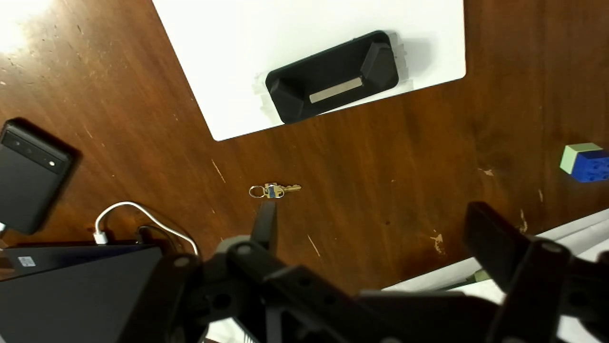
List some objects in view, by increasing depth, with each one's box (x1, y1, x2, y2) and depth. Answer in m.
white board: [153, 0, 466, 141]; 0.374 m
black smartphone: [0, 119, 77, 234]; 0.431 m
light green toy block: [560, 143, 602, 174]; 0.434 m
key with key ring: [249, 182, 301, 199]; 0.466 m
white charging cable: [93, 201, 199, 256]; 0.491 m
white board: [206, 209, 609, 343]; 0.498 m
black laptop: [0, 246, 162, 343]; 0.498 m

